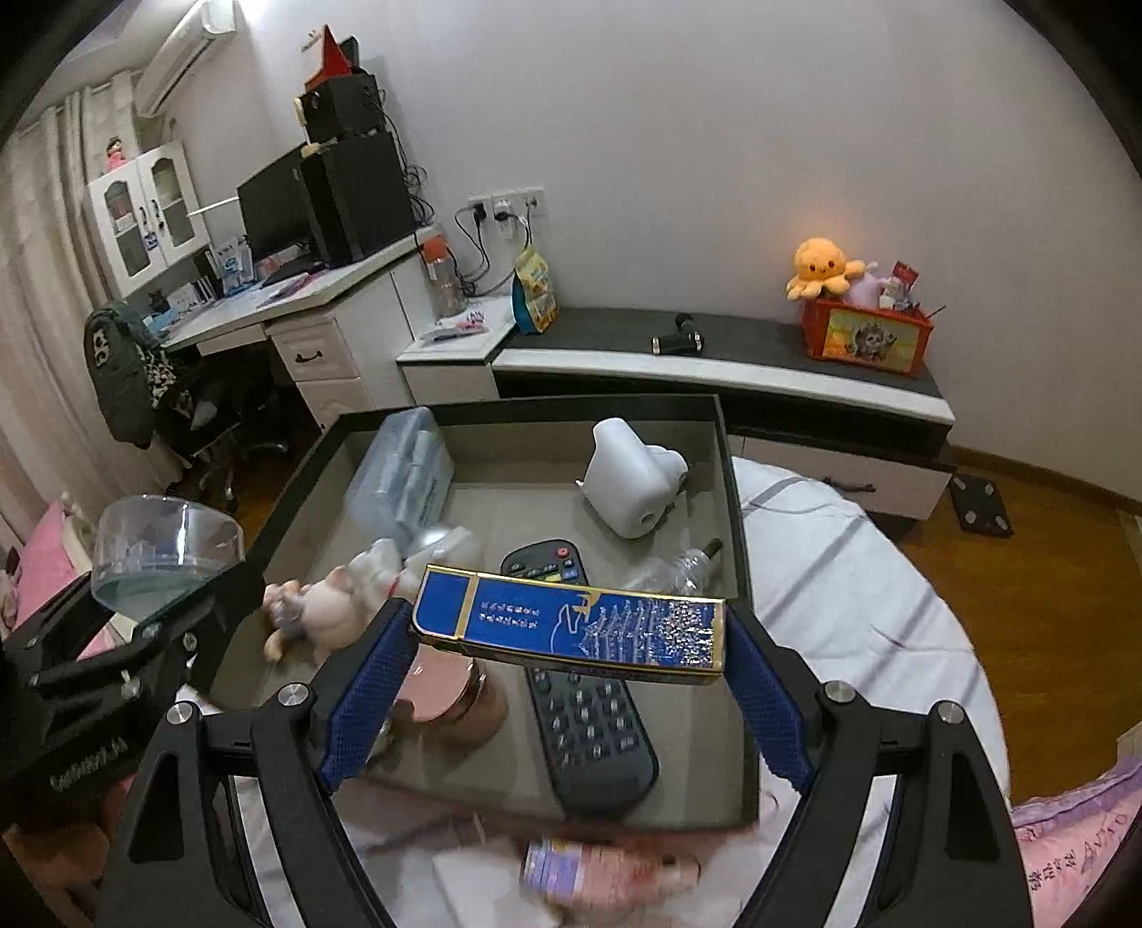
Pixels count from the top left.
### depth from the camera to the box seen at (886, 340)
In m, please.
0.801

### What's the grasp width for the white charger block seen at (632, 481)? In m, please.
0.049

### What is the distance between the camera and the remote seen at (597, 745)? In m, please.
0.156

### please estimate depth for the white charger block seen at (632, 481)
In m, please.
0.228

